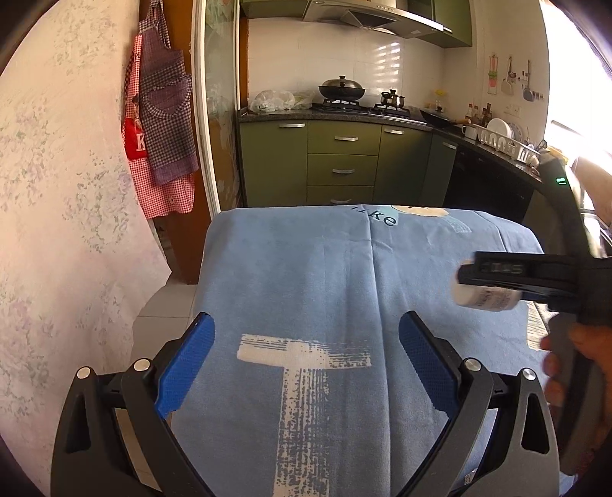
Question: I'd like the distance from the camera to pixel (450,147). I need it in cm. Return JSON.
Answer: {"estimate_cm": 118.3}

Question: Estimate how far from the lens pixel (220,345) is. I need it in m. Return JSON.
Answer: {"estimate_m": 0.200}

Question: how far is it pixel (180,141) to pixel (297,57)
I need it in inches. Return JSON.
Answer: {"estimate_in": 51.2}

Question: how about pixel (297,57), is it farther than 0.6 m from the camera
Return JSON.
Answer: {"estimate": true}

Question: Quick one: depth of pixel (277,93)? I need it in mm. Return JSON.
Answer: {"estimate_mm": 1379}

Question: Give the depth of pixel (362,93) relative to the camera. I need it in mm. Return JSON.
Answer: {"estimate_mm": 1303}

